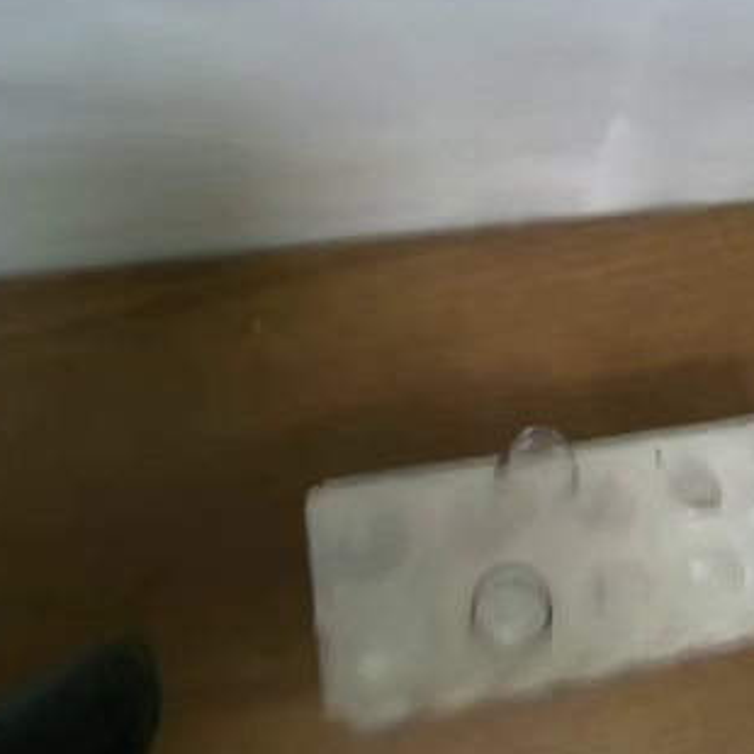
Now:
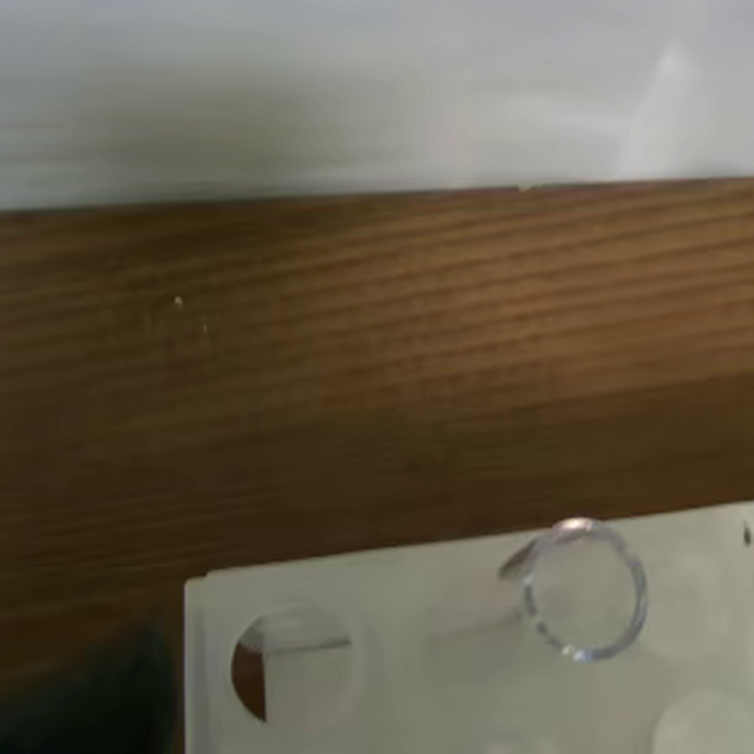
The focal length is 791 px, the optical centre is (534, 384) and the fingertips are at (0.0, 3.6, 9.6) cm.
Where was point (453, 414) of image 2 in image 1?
[466, 400]
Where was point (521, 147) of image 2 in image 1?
[509, 194]
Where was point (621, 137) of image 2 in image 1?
[587, 182]
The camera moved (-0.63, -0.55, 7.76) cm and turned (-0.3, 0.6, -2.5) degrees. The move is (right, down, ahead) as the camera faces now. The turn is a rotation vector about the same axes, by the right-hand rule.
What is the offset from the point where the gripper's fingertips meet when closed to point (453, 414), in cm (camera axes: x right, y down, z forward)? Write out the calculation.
Match in image 1: (466, 400)
Lens distortion: small
With the camera's turn undone = (466, 400) rotated by (0.3, -0.6, 2.5) degrees = (457, 393)
Parallax in y = 393 - 414 = -21 px
Pixels from centre = 393 - 384 = 9 px
Depth = (focal length * move down - pixels from centre * move ahead) / parallax = (791 * (-0.55) - 9 * 7.76) / (-21) = (-435.05 - 69.84) / (-21) = -504.89 / (-21) = 24.0 cm
Right of the camera = (x - centre x) * depth / focal length = (453 - 534) * 24.0 / 791 = -2.5 cm
Down from the camera = (y - centre y) * depth / focal length = (414 - 384) * 24.0 / 791 = 0.9 cm
Offset = (right, down, depth) - fingertips = (-2.5, 0.9, 24.0) - (0.0, 3.6, 9.6) = (-2.5, -2.7, 14.4) cm
Between the fingers? no
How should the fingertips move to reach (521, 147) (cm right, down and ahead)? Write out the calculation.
Match in image 1: (509, 194)
Lens distortion: small
With the camera's turn undone = (509, 194) rotated by (0.3, -0.6, 2.5) degrees = (509, 188)
Parallax in y = 188 - 147 = 41 px
Pixels from centre = 188 - 384 = -196 px
Depth = (focal length * move down - pixels from centre * move ahead) / parallax = (791 * (-0.55) - (-196) * 7.76) / 41 = (-435.05 - (-1520.96)) / 41 = 1085.91 / 41 = 26.5 cm
Right of the camera = (x - centre x) * depth / focal length = (521 - 534) * 26.5 / 791 = -0.4 cm
Down from the camera = (y - centre y) * depth / focal length = (147 - 384) * 26.5 / 791 = -7.9 cm
Offset = (right, down, depth) - fingertips = (-0.4, -7.9, 26.5) - (0.0, 3.6, 9.6) = (-0.4, -11.5, 16.9) cm
Between the fingers? no
